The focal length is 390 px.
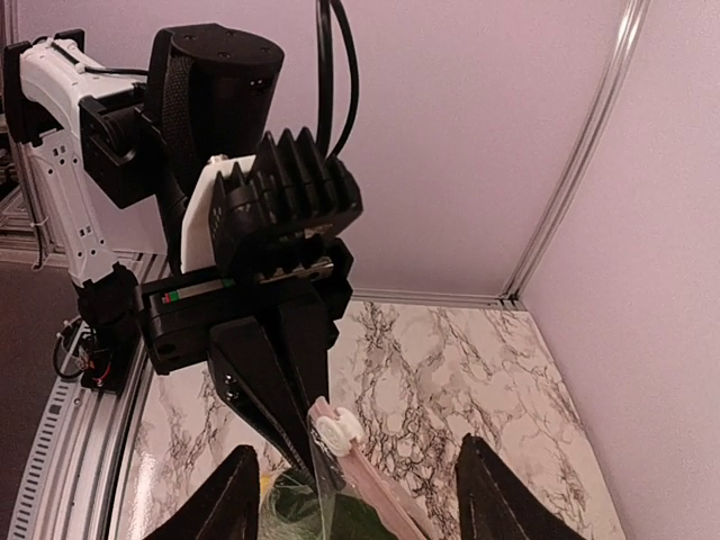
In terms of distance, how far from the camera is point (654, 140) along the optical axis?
469mm

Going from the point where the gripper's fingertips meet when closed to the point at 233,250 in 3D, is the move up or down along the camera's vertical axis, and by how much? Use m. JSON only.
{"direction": "up", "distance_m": 0.056}

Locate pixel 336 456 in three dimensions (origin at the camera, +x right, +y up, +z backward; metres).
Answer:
(-0.005, -0.065, -0.123)

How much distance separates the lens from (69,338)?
0.508m

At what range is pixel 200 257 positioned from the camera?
0.483 ft

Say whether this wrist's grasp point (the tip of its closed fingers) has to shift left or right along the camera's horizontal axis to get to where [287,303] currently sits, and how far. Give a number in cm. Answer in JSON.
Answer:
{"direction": "left", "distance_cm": 2.7}

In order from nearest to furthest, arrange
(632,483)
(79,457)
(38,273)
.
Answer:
1. (79,457)
2. (632,483)
3. (38,273)

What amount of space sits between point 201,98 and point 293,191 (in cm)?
10.4

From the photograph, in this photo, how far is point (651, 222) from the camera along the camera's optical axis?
479mm

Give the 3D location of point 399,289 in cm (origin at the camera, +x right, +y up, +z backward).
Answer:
(10.4, -4.7, -81.3)

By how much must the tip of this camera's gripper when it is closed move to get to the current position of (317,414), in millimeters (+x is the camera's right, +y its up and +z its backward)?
(-13, 0, -37)

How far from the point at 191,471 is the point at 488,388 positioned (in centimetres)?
47.0

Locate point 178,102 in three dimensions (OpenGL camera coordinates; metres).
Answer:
(-0.081, 0.077, -0.159)

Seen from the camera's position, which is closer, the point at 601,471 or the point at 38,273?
the point at 601,471

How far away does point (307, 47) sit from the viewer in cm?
51.4

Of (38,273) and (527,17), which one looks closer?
(527,17)

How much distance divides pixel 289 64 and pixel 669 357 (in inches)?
28.17

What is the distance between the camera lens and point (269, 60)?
157mm

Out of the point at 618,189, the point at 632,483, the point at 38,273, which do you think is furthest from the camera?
the point at 38,273

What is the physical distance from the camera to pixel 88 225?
39.8 centimetres

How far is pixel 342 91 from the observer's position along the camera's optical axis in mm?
561

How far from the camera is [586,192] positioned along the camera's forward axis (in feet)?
2.078

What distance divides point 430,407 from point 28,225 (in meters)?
0.942

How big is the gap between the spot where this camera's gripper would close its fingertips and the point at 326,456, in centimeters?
4.2

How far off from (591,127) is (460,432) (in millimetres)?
587

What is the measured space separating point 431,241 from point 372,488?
0.658 meters

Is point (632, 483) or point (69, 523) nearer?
point (69, 523)
